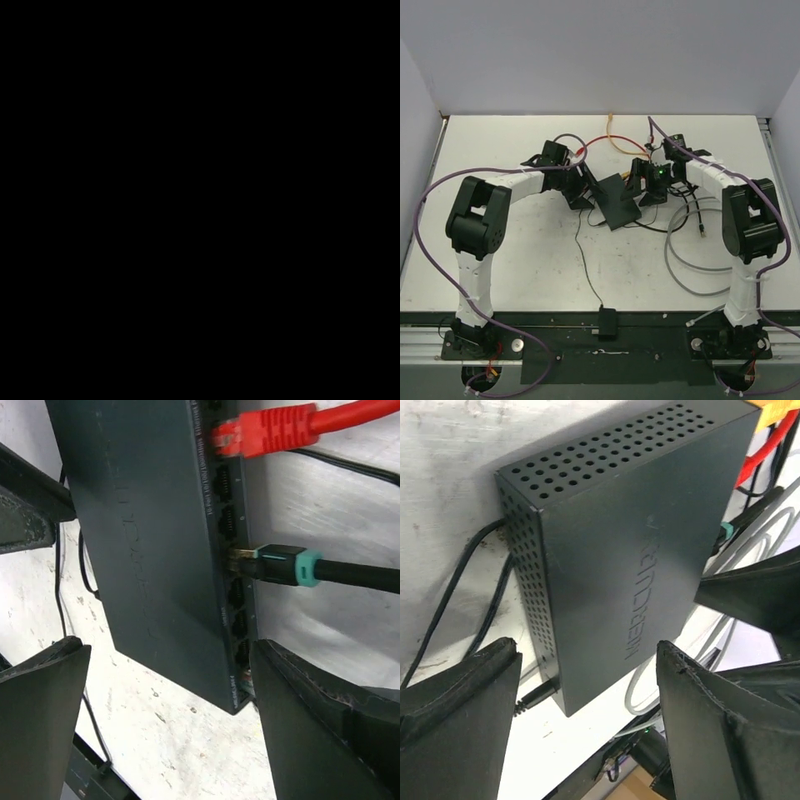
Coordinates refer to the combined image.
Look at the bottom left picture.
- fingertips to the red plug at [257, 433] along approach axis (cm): 3.7
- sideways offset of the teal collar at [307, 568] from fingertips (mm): 47 right
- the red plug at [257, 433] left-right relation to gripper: right
